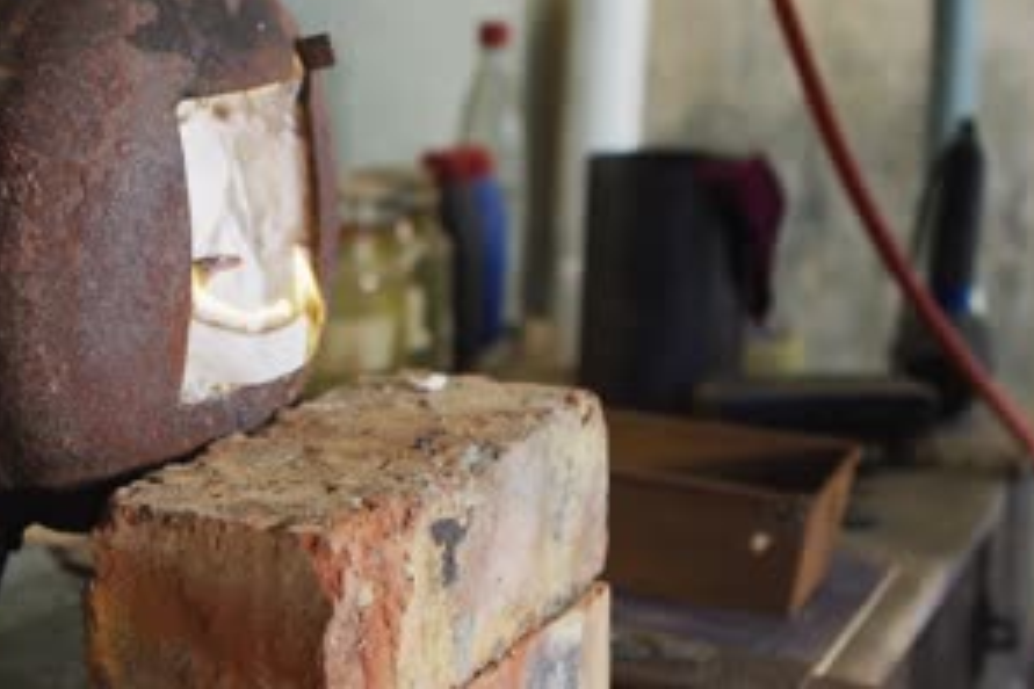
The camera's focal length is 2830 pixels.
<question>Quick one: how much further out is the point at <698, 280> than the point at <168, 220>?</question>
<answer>roughly 3 feet</answer>
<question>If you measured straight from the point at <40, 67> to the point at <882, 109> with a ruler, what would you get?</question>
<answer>roughly 6 feet</answer>
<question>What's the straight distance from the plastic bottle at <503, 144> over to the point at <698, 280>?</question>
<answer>roughly 2 feet</answer>
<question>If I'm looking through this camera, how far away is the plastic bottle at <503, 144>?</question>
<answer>roughly 10 feet</answer>
